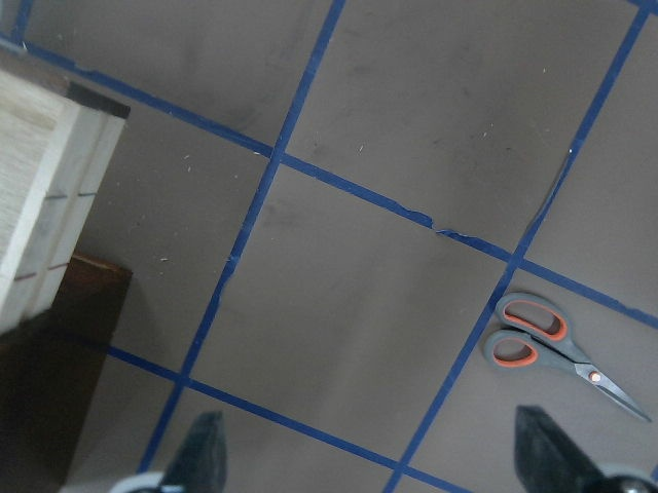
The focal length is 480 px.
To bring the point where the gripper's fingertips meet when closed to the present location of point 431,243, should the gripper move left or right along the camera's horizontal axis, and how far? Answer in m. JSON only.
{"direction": "right", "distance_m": 0.080}

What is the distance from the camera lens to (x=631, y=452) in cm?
47.8

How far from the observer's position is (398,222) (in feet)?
1.42

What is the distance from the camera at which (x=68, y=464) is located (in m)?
0.48

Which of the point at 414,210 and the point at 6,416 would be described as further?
the point at 414,210

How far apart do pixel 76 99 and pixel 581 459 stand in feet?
0.89

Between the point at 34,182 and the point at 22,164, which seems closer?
the point at 34,182

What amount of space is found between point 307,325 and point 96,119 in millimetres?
258

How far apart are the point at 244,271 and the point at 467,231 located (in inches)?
8.21

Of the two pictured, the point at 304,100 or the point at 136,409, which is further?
the point at 136,409

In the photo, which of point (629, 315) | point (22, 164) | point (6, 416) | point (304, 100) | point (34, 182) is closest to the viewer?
point (34, 182)

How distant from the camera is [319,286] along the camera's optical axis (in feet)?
1.47

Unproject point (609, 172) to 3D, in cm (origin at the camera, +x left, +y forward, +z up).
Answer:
(-24.7, 42.1, 6.7)

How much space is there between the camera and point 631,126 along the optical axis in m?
0.41

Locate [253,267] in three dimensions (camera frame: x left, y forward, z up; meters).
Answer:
(0.072, 0.445, -0.018)

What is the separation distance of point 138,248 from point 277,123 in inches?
6.81

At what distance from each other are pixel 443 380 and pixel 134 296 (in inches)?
12.13

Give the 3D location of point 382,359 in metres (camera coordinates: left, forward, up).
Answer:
(-0.051, 0.461, -0.108)

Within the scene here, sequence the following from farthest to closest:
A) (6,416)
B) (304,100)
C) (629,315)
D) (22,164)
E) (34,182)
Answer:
(629,315)
(304,100)
(6,416)
(22,164)
(34,182)

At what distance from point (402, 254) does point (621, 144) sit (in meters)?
0.21

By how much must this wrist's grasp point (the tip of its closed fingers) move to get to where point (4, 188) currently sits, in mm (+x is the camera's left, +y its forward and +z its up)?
(224, 149, 97)

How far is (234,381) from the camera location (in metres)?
0.47

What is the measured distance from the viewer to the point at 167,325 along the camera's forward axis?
0.46 m

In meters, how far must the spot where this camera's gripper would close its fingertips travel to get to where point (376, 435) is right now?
0.34

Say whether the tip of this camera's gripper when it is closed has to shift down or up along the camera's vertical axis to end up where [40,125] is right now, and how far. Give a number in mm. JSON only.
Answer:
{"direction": "up", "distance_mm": 136}

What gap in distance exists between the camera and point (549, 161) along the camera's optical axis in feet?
1.38

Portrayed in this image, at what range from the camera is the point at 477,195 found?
428 millimetres
